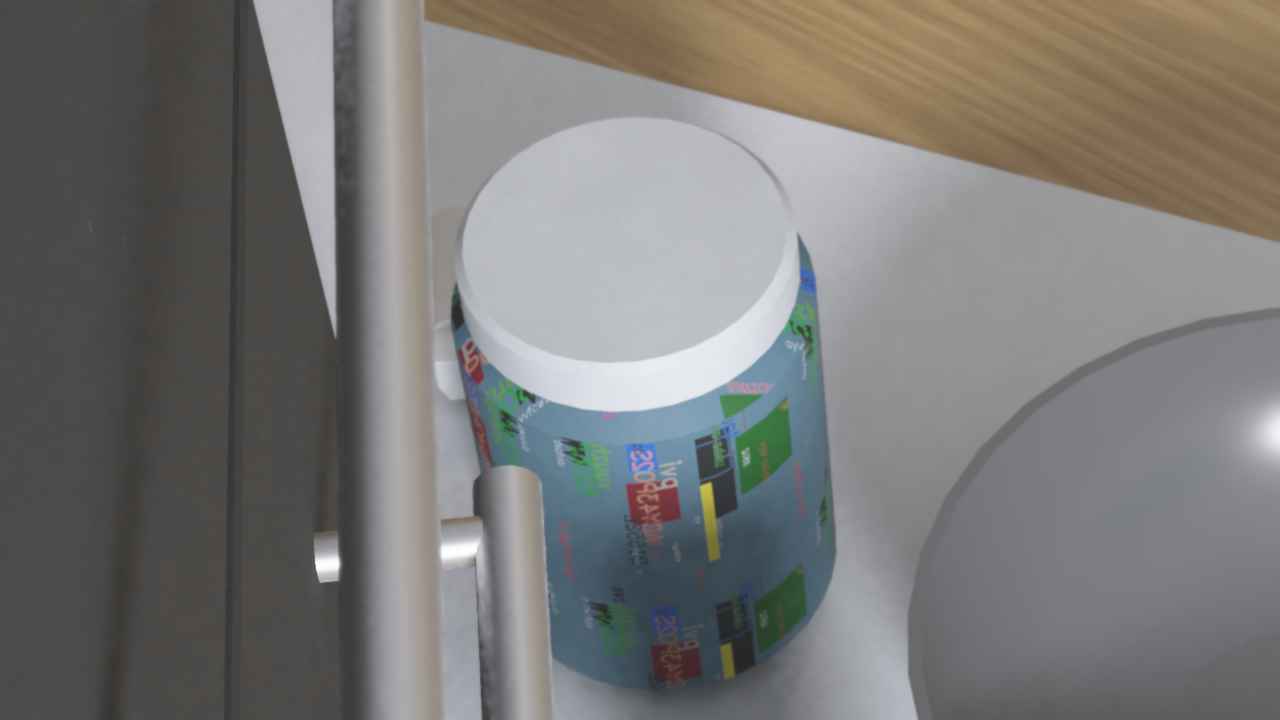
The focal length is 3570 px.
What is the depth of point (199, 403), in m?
0.453
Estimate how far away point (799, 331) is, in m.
0.734
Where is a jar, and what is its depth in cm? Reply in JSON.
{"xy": [653, 394], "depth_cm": 71.5}
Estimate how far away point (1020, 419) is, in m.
0.770
